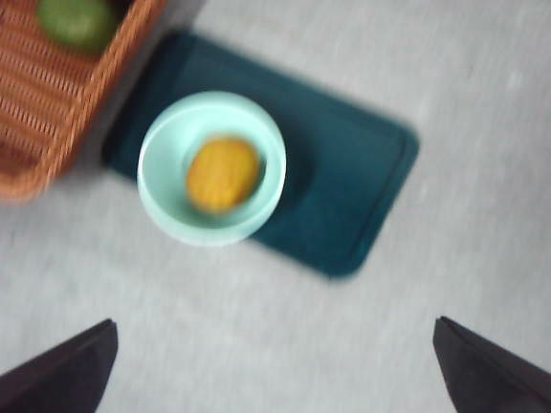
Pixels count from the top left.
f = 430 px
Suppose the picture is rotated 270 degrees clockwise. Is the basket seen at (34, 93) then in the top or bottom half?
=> Bottom
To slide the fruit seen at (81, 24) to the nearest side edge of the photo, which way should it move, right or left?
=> Left
